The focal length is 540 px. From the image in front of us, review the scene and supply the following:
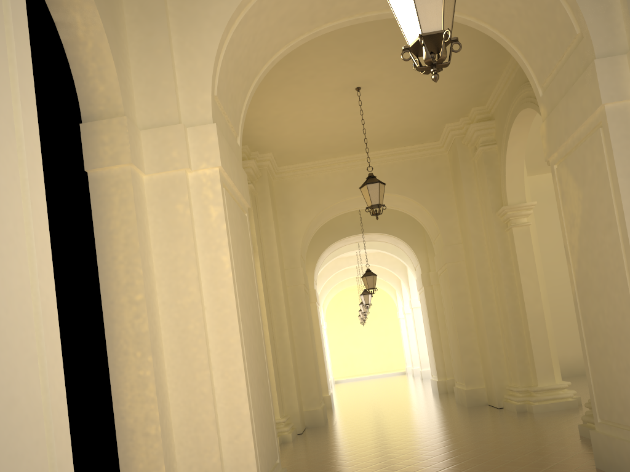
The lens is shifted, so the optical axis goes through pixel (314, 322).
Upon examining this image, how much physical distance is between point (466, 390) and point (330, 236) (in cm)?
752

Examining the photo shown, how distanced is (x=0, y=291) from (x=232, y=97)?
16.2 ft

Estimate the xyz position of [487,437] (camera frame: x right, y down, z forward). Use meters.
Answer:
(2.81, 1.89, 8.77)

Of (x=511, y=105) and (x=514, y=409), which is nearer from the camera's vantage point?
(x=511, y=105)

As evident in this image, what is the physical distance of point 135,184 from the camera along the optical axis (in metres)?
4.84

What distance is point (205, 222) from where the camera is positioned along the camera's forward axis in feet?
16.8

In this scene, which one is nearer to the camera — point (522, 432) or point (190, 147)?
point (190, 147)

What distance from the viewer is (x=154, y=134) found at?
5.07 m

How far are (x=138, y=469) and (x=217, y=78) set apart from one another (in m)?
3.82

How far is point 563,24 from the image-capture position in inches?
209

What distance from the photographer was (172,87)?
16.8ft

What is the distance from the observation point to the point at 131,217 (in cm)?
475

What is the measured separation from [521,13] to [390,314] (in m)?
34.4

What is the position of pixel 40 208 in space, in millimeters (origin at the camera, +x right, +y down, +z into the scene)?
(-979, -407, 1924)

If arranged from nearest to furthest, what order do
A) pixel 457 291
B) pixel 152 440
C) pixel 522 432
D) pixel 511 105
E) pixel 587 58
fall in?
1. pixel 152 440
2. pixel 587 58
3. pixel 522 432
4. pixel 511 105
5. pixel 457 291

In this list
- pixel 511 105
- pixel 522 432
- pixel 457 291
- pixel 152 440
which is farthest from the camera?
pixel 457 291

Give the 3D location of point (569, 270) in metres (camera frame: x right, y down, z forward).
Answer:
(2.92, -0.59, 6.18)

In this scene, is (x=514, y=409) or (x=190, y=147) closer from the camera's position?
(x=190, y=147)

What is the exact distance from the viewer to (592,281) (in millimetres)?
5633

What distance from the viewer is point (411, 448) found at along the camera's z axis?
8774 mm

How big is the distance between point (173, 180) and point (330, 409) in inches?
523

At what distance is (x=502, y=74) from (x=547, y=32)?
5182 mm

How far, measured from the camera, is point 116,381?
4.67 m
